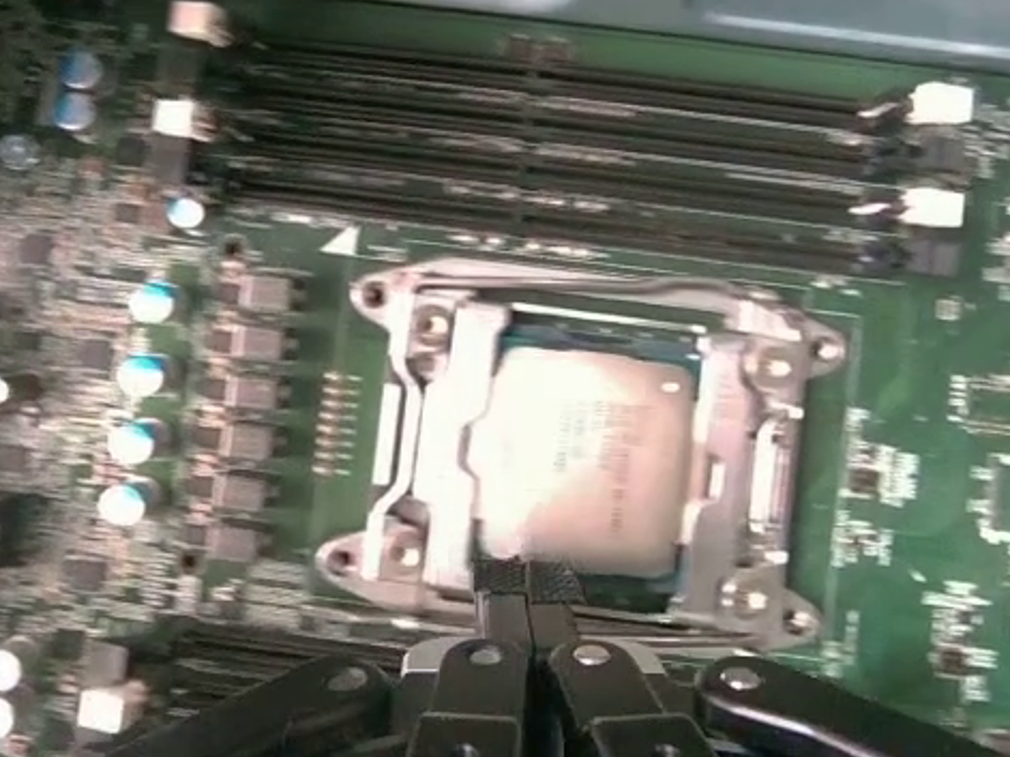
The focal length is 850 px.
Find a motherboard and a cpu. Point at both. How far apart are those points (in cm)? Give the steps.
Motherboard: at (989, 457), depth: about 17.7 cm
Cpu: at (584, 453), depth: about 17.1 cm
Offset in the image plane: about 8.6 cm
Depth offset = 17.7 - 17.1 = 0.6 cm
Distance = sqrt(offset in the image plane^2 + depth offset^2) = sqrt(8.6^2 + 0.6^2) = 8.6 cm
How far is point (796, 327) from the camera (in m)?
0.176
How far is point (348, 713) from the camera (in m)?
0.104
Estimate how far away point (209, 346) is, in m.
0.182
